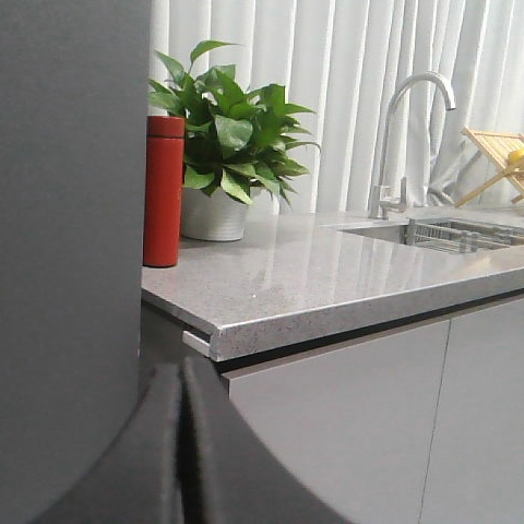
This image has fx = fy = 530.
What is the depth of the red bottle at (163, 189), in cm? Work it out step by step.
Real size ≈ 23.7 cm
Endpoints: (161, 267), (166, 117)
Size in pixels = sqrt((166 - 161)^2 + (267 - 117)^2) = 150 px
Depth = focal length * real size / size in pixels = 530 * 23.7 / 150 = 83.7 cm
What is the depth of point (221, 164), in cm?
104.2
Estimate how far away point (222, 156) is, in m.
1.024
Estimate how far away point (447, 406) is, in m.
0.949
